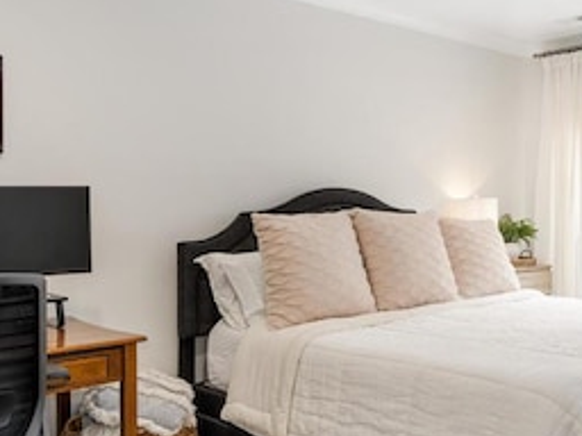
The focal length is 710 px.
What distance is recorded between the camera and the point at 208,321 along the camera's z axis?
144 inches

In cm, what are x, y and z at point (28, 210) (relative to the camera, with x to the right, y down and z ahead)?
(-102, -4, 302)

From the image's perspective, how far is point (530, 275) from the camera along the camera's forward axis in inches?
190

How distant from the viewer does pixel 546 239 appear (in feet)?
17.2

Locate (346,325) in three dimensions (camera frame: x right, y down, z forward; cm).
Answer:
(27, 49, 321)

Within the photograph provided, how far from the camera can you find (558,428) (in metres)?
2.04

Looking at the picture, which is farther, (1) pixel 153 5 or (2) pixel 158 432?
(1) pixel 153 5

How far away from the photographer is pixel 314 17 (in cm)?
428

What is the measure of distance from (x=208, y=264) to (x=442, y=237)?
137 centimetres

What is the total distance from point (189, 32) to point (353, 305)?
1656 mm

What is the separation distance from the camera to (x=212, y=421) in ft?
11.4

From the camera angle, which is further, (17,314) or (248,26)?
(248,26)

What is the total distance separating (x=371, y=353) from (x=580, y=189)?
2985 millimetres

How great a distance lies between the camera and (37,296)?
89.9 inches

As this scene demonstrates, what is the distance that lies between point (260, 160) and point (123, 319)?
1128 millimetres

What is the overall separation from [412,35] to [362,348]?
272cm

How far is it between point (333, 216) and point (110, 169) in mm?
1121

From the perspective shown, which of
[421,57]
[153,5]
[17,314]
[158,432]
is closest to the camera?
[17,314]

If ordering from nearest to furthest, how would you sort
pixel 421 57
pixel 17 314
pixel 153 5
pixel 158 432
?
pixel 17 314 → pixel 158 432 → pixel 153 5 → pixel 421 57

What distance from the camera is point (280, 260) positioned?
347 centimetres

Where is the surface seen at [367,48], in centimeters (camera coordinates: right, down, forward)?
(51, -110, 453)

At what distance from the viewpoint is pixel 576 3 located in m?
4.29

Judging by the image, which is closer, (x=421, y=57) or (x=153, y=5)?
(x=153, y=5)
